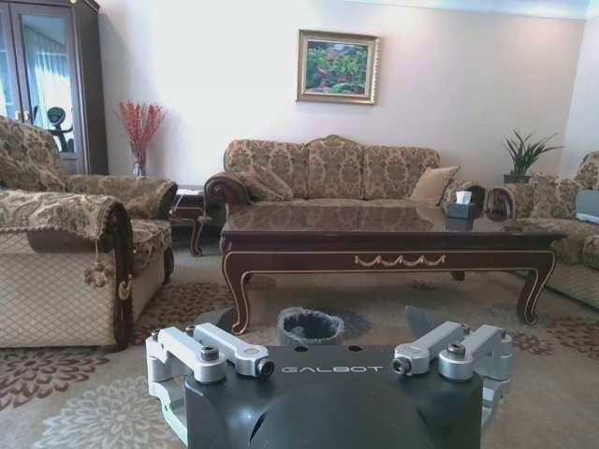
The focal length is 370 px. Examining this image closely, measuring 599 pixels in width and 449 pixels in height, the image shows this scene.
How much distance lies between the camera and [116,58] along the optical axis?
132.34 inches

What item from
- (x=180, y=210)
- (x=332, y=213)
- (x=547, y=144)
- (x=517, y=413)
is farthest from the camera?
(x=547, y=144)

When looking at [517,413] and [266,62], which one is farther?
[266,62]

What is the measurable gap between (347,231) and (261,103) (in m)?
2.352

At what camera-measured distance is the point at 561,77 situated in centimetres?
389.7

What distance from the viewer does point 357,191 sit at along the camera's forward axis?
11.589 feet

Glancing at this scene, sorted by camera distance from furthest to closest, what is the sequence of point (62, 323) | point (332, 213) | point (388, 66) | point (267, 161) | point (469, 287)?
point (388, 66), point (267, 161), point (469, 287), point (332, 213), point (62, 323)

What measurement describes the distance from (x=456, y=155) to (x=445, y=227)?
2.418 meters

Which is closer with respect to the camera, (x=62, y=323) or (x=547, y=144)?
(x=62, y=323)

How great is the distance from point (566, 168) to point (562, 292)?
2.352 m

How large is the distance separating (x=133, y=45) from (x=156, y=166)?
1.106 metres

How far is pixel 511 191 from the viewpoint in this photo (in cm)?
276.5

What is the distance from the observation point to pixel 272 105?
3.613 m

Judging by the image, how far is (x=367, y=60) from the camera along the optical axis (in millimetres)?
3621

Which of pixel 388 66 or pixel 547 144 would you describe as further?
pixel 547 144

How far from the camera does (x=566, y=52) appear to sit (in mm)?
3855

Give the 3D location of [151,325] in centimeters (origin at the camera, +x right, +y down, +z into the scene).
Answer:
(-73.4, 47.2, 179.3)

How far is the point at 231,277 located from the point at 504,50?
12.435ft

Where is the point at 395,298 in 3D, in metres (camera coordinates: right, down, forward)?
(0.578, 0.427, 2.263)

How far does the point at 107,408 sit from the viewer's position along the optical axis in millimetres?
1228

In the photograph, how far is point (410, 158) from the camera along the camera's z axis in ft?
11.662

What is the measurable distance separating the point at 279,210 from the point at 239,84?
1.849 meters

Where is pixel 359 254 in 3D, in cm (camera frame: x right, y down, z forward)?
(27.7, 12.1, 175.0)
